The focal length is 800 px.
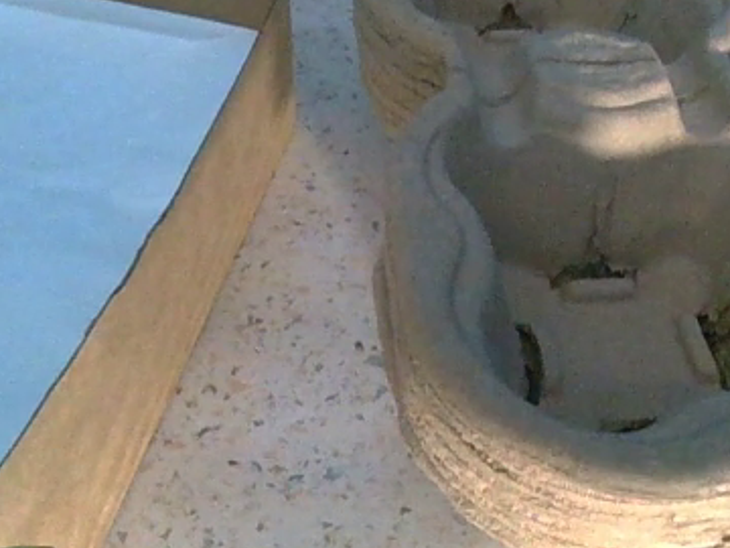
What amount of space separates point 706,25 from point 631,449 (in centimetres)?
13.5

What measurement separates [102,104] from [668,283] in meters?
0.156

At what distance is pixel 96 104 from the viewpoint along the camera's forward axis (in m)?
0.223

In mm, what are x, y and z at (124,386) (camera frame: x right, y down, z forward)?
(-48, 23, 164)

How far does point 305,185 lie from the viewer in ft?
0.868

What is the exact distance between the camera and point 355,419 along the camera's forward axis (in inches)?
7.94

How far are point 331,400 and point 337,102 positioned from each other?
0.436 ft

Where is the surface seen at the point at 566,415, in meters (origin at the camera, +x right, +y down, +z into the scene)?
(0.043, 0.030, 0.164)

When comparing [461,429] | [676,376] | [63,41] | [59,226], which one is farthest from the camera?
[63,41]

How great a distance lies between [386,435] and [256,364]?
0.132 feet

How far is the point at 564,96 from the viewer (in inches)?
6.90

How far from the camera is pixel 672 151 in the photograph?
17.6cm

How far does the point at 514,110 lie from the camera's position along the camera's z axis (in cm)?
17.5

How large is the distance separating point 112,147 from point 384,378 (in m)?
0.091

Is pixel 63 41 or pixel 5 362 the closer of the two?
pixel 5 362

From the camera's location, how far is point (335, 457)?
194mm

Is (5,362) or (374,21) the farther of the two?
(374,21)

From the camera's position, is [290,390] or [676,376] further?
[290,390]

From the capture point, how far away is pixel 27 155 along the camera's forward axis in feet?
0.681

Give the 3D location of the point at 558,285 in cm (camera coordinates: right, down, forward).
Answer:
(4.7, 0.3, 18.8)

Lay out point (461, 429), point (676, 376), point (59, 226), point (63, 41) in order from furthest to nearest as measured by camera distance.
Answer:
point (63, 41), point (59, 226), point (676, 376), point (461, 429)

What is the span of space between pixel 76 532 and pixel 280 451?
0.172 feet

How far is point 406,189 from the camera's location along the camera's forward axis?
5.93 inches
